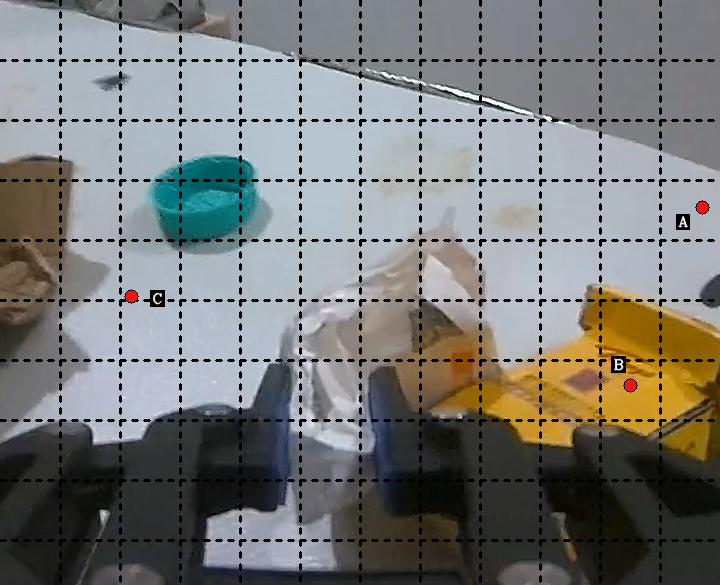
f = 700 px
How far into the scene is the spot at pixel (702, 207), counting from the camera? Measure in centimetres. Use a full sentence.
From where the picture was taken, the spot at pixel (702, 207) is about 28.7 centimeters away.

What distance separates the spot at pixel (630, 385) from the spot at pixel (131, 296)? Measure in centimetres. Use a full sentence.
Measured point to point, the spot at pixel (630, 385) and the spot at pixel (131, 296) are 19.6 centimeters apart.

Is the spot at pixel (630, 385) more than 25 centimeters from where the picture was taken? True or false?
false

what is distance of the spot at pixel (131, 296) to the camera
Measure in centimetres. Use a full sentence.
The camera sees the spot at pixel (131, 296) at a depth of 27.7 centimeters.

